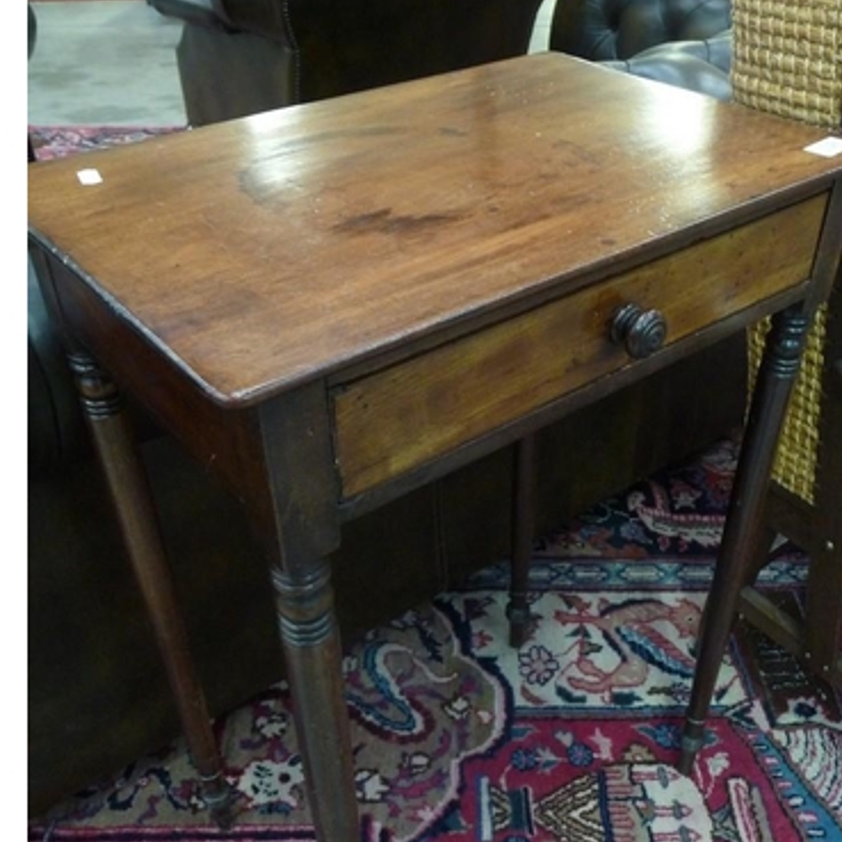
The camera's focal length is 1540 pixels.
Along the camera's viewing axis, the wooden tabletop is 1.27m out.
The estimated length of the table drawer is 0.43m.
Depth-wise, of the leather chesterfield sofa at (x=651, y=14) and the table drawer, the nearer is the table drawer.
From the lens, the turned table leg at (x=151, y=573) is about 1.49m away.
